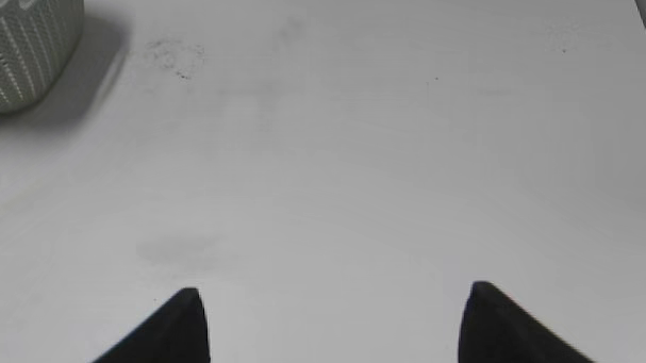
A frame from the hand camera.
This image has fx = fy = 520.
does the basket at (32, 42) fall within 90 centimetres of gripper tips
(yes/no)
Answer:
Yes.
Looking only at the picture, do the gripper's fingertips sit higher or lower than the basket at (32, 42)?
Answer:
Lower.
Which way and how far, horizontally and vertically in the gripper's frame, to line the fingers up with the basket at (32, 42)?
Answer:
Left: 20.8 centimetres, up: 3.4 centimetres.
